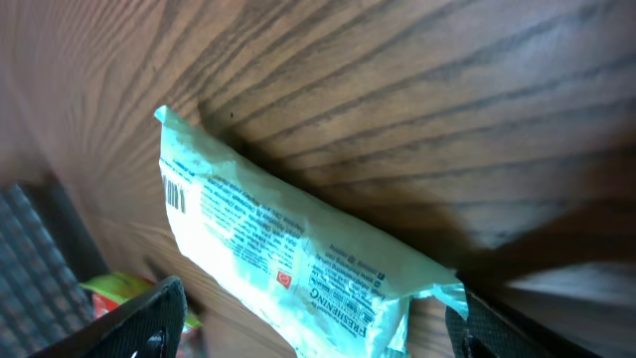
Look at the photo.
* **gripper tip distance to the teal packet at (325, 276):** 0.007 m
